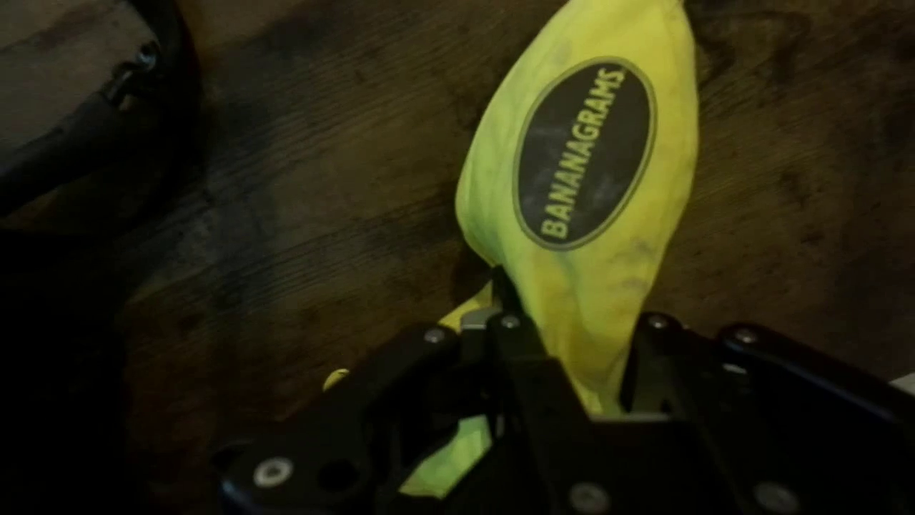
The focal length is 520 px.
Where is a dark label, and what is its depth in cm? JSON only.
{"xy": [589, 127], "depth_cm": 13.3}
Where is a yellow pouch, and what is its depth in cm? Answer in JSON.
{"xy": [576, 176], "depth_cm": 13.3}
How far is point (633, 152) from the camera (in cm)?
12.9
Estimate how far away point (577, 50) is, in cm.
13.8
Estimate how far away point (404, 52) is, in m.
0.215
